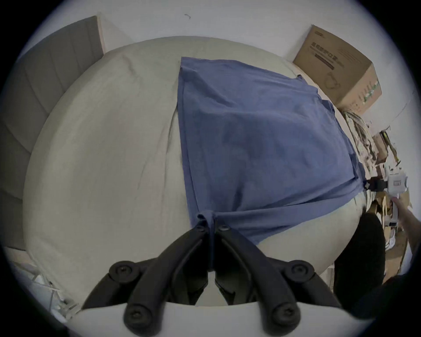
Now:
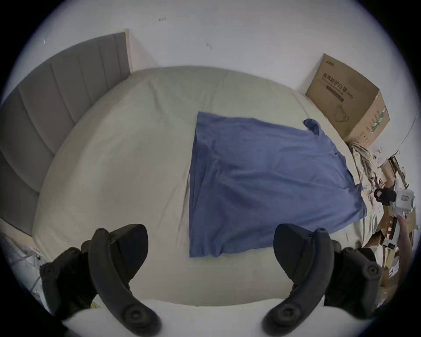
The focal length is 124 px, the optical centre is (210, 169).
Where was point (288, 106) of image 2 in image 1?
[277, 67]
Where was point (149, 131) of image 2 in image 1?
[122, 94]
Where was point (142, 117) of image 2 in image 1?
[115, 84]
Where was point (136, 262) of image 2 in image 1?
on the gripper
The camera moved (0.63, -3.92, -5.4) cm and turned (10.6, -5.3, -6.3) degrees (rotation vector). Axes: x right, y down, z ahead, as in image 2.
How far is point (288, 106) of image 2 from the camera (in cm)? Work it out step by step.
Match in image 1: (277, 67)
Lens distortion: too large to triangulate
Depth: about 49.2 cm
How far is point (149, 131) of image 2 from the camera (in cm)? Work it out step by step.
Match in image 1: (122, 94)
Lens distortion: too large to triangulate
Depth: about 28.6 cm
